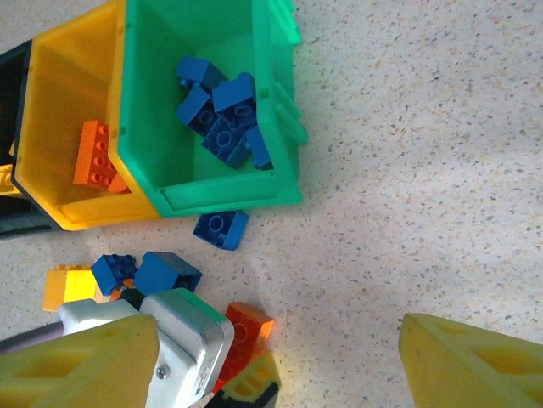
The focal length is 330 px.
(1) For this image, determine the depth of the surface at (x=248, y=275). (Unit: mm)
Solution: approx. 267 millimetres
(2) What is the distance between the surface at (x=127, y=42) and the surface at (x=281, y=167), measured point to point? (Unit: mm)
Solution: approx. 160 millimetres
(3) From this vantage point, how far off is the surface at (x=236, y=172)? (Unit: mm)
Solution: approx. 281 millimetres
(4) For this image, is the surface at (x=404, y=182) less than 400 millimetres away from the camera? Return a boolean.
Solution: true
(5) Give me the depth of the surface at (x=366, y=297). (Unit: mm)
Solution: approx. 228 millimetres
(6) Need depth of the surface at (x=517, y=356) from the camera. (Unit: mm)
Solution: approx. 69 millimetres
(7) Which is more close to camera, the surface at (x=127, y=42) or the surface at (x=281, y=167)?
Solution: the surface at (x=281, y=167)
